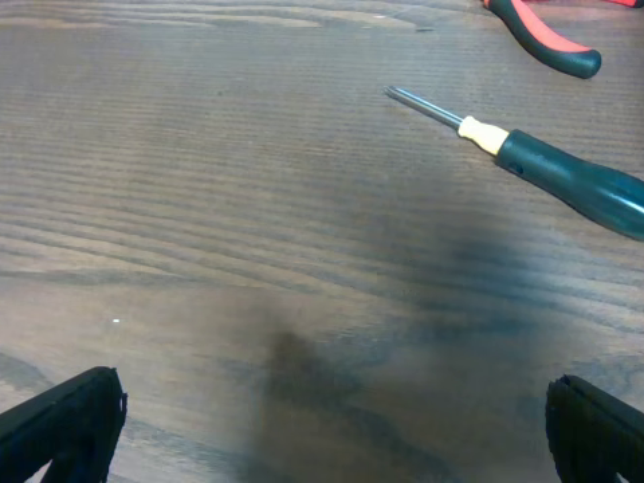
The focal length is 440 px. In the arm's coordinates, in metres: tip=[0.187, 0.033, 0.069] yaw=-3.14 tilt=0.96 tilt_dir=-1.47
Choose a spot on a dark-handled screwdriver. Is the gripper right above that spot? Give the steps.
Dark-handled screwdriver: pixel (604, 193)
Spot straight below the gripper: (362, 432)
Error right in the image ≈ 0.104 m
Error up in the image ≈ 0.090 m
Image right, in the arm's axes = (cos(yaw), sin(yaw)) = (cos(-3.14), sin(-3.14)) = (-1.000, -0.002)
Image up, in the arm's axes = (-sin(yaw), cos(yaw)) = (0.002, -1.000)
Move = error right * image right + error up * image up = 0.104 * (-1.000, -0.002) + 0.090 * (0.002, -1.000) = (-0.104, -0.090) m
New position = tip + move = (0.187, 0.033) + (-0.104, -0.090) = (0.083, -0.057) m
Length of the move = sqrt((-0.104)^2 + (-0.090)^2) = 0.138 m
Lined up (within 0.02 m)? 0.138 >= 0.02, so no
